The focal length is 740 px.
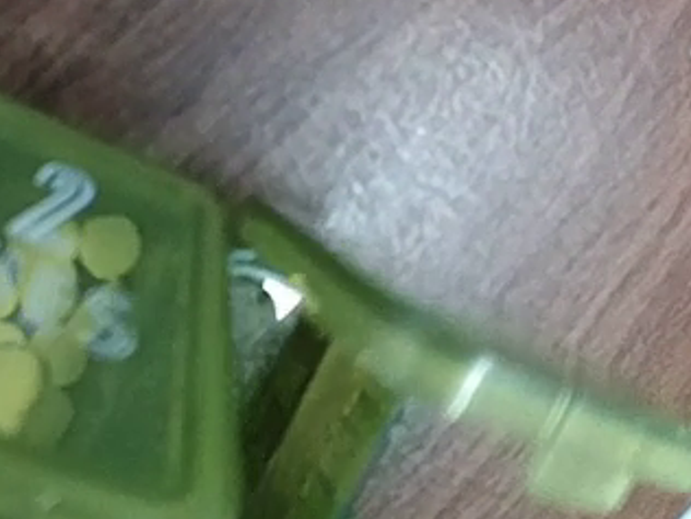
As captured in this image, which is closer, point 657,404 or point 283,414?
point 283,414

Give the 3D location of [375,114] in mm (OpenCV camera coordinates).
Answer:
(4, -19, 95)

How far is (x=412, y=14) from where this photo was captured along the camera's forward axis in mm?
94

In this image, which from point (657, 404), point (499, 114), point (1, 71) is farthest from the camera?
point (657, 404)

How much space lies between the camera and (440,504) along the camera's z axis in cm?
11.4

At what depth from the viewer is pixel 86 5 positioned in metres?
0.08

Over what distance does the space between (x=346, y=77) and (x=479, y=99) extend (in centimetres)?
2.0

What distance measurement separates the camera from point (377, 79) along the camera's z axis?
3.71 inches

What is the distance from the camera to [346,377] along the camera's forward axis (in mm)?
92

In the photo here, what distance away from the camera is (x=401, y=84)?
0.10 meters

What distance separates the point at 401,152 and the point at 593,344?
48mm

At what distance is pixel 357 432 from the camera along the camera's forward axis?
9.1cm

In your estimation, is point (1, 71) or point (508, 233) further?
point (508, 233)

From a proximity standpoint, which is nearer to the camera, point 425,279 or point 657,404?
point 425,279

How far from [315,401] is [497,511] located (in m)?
0.05

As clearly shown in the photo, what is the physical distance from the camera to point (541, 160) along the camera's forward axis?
10.5 centimetres

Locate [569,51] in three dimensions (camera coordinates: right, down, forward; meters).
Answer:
(0.034, -0.030, 0.103)

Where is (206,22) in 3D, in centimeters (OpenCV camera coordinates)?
(-1.7, -2.9, 8.6)

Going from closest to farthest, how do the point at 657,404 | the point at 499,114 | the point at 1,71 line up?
the point at 1,71 < the point at 499,114 < the point at 657,404

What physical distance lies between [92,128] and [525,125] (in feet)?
0.20

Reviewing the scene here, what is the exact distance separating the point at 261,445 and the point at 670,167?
0.08 metres

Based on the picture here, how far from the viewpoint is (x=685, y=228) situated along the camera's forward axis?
118 millimetres
